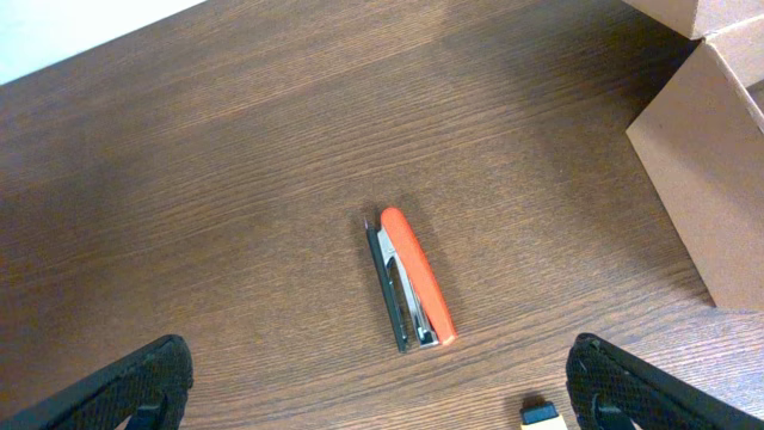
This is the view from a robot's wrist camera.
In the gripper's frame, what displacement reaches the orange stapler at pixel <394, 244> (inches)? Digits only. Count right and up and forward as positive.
[0.3, -2.7, 6.7]
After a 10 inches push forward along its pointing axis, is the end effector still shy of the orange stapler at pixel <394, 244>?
no
